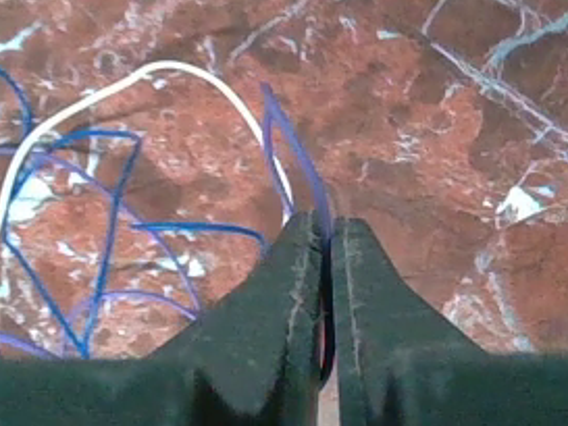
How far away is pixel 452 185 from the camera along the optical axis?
0.247 m

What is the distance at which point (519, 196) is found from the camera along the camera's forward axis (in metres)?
0.241

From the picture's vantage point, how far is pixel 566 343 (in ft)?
0.784

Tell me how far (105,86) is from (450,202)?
0.125 metres

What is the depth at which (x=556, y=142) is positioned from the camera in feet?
0.777

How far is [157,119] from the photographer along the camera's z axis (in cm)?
27.8

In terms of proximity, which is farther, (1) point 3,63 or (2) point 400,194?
(1) point 3,63

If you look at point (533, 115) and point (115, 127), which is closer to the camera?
point (533, 115)

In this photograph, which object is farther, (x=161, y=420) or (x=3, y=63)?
(x=3, y=63)

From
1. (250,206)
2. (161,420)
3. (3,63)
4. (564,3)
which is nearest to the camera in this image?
(161,420)

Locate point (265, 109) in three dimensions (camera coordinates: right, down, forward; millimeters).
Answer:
(-6, -34, 266)

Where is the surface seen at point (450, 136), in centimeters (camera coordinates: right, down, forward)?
(5.1, -2.4, 24.7)

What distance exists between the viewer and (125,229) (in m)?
0.283

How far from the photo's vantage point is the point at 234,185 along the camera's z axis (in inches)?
10.64

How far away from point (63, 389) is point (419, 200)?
218 millimetres

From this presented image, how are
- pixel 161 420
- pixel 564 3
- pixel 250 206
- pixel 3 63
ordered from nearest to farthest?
pixel 161 420
pixel 564 3
pixel 250 206
pixel 3 63

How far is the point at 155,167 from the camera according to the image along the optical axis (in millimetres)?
279

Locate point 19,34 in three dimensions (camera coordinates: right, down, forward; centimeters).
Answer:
(-9.5, -6.5, 29.4)

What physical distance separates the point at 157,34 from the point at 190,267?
0.261 feet

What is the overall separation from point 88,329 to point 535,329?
0.149 meters

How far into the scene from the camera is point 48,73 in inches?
11.44

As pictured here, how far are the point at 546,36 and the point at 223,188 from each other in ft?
0.371
